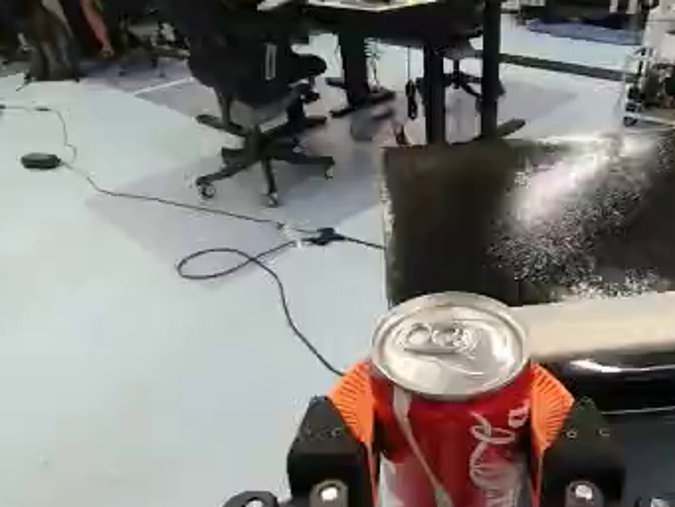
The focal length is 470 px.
- For this image, determine the depth of point 206,258.
- 1.98 metres
- How far do you reckon point 157,86 is from point 50,288?
- 2.77 metres
- Of the two, point 252,408 and point 359,468, which is closest to the camera?
- Point 359,468
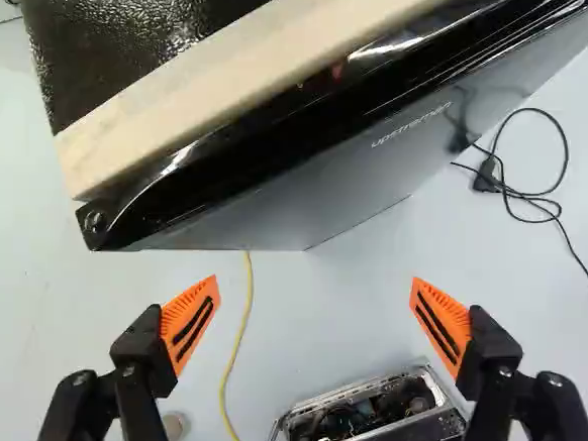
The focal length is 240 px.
- For this image, determine the depth of point 72,261.
- 1.10 metres
- How far do you reckon point 386,27 is from point 498,46?
- 0.08 metres
- Of the two, point 541,244 and point 498,46, which is closest to the camera?
- Point 498,46
